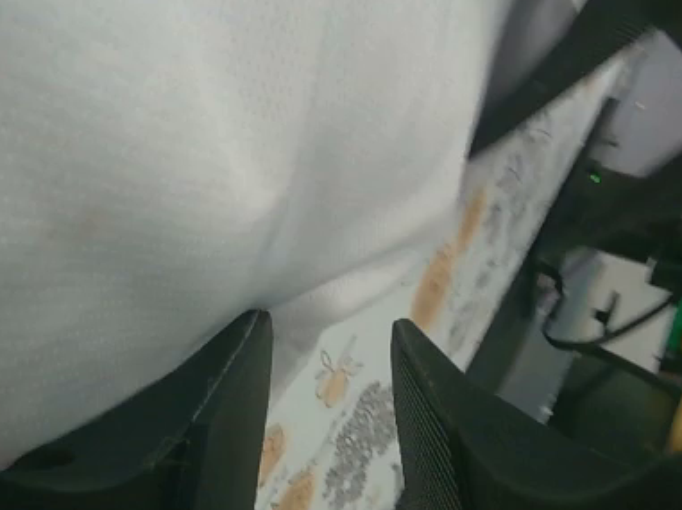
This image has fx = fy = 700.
The point at 235,172 appears at a camera distance of 12.1 cm.
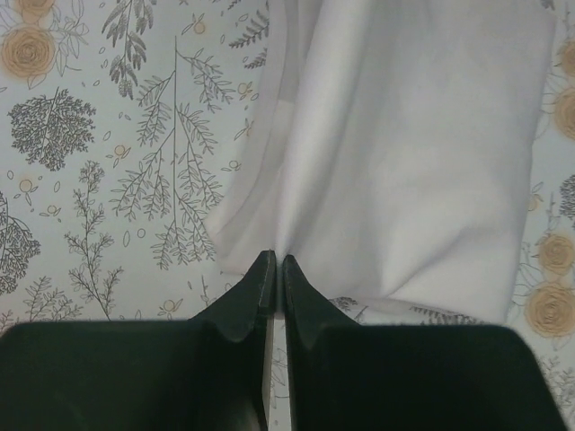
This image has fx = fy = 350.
The point at 335,136 appears at a camera distance of 16.8 cm.
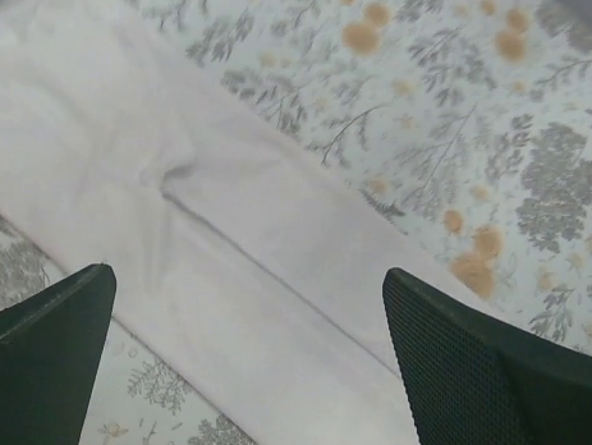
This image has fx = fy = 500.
The point at 285,56 appears at a camera distance of 48.9 cm.
